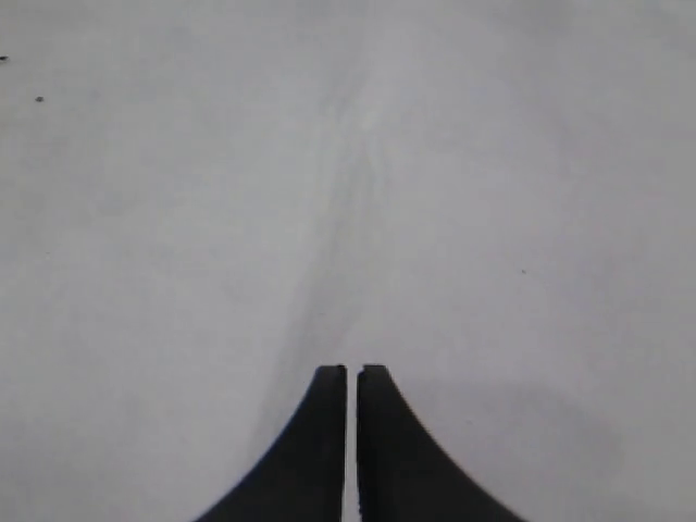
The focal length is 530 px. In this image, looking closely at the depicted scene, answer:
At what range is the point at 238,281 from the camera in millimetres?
229

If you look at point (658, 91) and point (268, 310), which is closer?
point (268, 310)

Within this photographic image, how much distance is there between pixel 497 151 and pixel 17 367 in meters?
0.25

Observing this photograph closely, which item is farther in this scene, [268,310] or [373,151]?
[373,151]

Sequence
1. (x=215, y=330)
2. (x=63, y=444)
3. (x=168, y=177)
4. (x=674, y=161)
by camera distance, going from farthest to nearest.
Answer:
1. (x=674, y=161)
2. (x=168, y=177)
3. (x=215, y=330)
4. (x=63, y=444)

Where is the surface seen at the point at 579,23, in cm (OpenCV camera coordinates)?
(16.3, -15.4, 38.6)

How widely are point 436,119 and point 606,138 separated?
10.4 centimetres

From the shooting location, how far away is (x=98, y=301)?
0.21m

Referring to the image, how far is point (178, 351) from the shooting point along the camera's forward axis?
209 mm

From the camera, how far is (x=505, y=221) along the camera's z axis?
0.27 metres

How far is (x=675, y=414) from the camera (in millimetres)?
228

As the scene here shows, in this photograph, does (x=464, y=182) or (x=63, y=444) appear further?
(x=464, y=182)

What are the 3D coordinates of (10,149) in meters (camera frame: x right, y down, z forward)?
(-0.159, -0.041, 0.249)

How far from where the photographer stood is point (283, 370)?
0.21m

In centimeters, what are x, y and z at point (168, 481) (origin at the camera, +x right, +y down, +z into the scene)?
(-6.3, 8.4, 18.4)

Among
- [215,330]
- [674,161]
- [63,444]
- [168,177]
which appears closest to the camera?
[63,444]

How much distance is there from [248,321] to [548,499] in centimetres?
13.4

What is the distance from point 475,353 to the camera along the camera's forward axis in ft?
0.75

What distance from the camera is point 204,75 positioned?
0.30 metres

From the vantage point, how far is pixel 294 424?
3.35 inches

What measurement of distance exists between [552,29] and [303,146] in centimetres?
21.6

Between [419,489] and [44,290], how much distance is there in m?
0.20

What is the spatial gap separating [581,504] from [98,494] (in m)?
0.17
